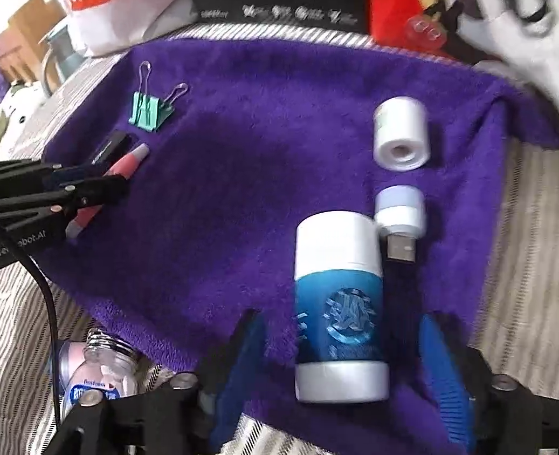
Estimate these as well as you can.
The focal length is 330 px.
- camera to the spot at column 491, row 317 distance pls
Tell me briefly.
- It's about 13.1 centimeters away.
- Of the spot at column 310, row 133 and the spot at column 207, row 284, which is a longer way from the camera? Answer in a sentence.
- The spot at column 310, row 133 is the more distant one.
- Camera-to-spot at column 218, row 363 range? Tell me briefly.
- The spot at column 218, row 363 sits about 8.8 centimeters away.
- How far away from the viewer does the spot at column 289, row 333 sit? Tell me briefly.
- About 15.0 centimeters.
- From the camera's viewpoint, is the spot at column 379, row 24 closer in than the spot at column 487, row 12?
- no
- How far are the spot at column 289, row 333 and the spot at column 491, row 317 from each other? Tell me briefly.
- Looks like 9.8 centimeters.
